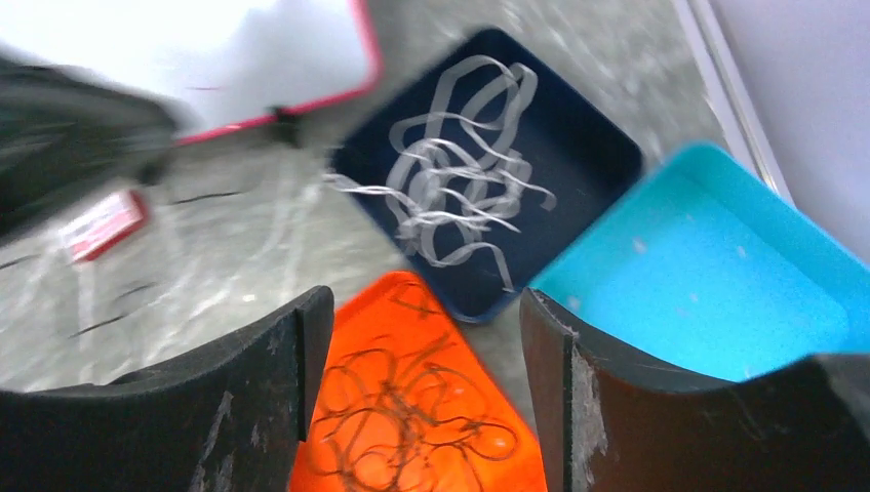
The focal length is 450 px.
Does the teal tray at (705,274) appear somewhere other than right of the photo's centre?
no

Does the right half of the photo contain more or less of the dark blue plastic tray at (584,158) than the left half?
more

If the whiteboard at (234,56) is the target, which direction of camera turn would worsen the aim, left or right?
right

